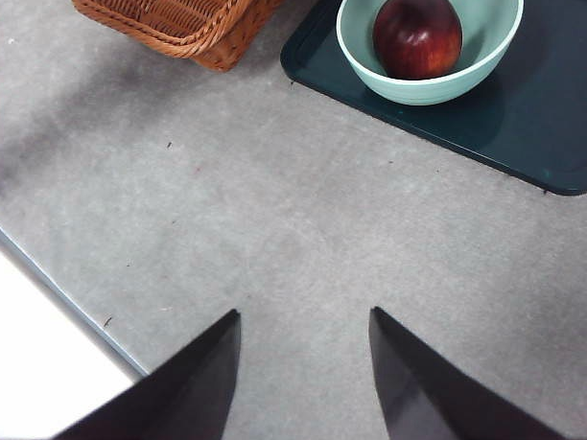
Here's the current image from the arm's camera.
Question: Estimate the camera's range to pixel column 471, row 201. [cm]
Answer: 29.1 cm.

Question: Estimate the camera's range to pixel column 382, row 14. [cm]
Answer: 30.1 cm.

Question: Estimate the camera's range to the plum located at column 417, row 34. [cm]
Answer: 28.3 cm.

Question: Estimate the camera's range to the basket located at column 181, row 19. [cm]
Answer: 43.4 cm.

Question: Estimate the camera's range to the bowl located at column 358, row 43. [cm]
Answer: 31.9 cm.

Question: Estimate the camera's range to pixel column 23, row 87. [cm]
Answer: 48.1 cm.

